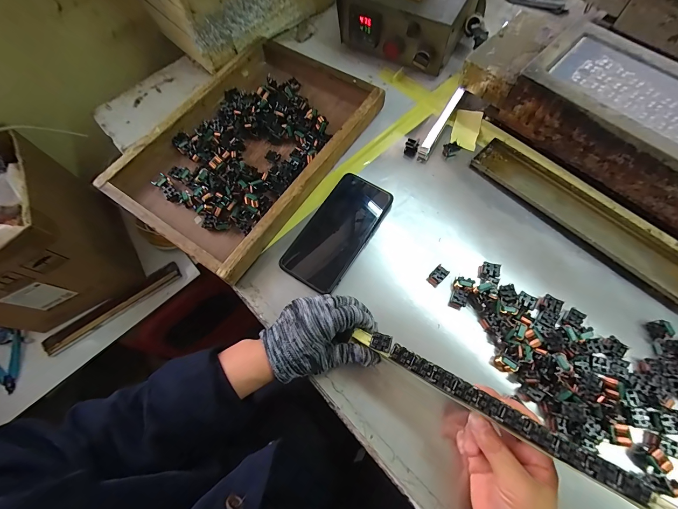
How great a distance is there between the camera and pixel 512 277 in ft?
1.188

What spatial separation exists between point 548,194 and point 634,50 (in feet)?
0.603

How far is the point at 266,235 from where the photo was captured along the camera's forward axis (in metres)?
0.381

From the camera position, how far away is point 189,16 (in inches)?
16.85

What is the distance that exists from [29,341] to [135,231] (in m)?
0.289

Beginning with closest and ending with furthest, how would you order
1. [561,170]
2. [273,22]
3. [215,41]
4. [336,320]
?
[336,320], [561,170], [215,41], [273,22]

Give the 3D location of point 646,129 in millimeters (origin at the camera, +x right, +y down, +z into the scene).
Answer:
(323, -131, 322)

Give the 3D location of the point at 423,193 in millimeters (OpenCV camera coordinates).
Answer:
(114, -83, 415)

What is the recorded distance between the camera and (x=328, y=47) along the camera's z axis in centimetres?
52.5

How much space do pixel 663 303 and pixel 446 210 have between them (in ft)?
0.869

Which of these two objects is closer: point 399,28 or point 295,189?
point 295,189

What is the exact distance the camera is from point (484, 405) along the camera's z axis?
25.2cm

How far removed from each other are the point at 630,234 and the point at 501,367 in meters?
0.235

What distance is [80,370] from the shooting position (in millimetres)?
597

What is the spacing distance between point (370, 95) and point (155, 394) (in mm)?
444

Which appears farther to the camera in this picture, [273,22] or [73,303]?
[73,303]

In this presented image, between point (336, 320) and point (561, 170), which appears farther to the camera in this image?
point (561, 170)

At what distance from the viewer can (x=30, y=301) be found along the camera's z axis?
521mm

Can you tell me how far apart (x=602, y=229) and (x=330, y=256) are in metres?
0.341

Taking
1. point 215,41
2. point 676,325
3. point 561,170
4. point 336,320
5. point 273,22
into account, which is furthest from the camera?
point 273,22

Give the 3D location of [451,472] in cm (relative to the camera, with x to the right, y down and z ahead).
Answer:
(11.3, 21.8, 30.8)

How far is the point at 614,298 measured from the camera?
0.355 m

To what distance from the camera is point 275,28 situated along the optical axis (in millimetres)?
530
